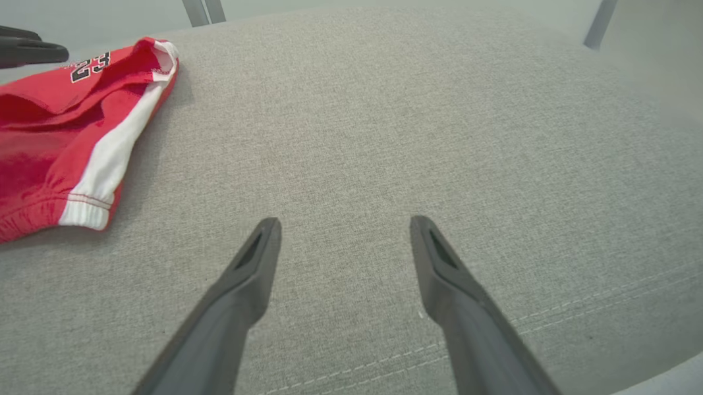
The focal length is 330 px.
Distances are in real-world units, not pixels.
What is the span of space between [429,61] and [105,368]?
33.6 centimetres

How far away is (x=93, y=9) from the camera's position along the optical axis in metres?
0.612

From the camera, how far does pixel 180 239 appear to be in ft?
0.624

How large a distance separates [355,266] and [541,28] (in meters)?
0.365

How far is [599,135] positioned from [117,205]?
0.342m

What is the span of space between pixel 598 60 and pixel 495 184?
8.54 inches

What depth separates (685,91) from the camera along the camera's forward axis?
1040 millimetres

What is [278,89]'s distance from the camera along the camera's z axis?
28.3 centimetres

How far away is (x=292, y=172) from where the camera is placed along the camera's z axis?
0.221 meters

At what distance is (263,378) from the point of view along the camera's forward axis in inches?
6.23

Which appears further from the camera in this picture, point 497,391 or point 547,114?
point 547,114

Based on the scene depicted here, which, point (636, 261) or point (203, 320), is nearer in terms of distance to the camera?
point (203, 320)

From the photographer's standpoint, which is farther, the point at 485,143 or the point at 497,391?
the point at 485,143

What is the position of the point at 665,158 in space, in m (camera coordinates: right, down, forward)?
(0.225, -0.028, 0.237)

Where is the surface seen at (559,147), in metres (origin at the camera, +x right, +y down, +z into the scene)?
(0.148, -0.036, 0.239)

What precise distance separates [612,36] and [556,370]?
1151 millimetres

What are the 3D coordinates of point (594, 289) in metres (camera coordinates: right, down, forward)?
(0.139, 0.053, 0.190)

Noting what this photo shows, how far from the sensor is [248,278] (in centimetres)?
7.8

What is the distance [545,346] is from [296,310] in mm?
139

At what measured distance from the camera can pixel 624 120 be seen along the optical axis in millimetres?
261

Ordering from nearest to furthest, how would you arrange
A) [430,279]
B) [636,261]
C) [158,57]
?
1. [430,279]
2. [636,261]
3. [158,57]

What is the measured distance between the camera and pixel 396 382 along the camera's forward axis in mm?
164

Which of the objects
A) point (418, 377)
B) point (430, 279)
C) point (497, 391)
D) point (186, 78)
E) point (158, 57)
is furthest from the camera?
point (186, 78)
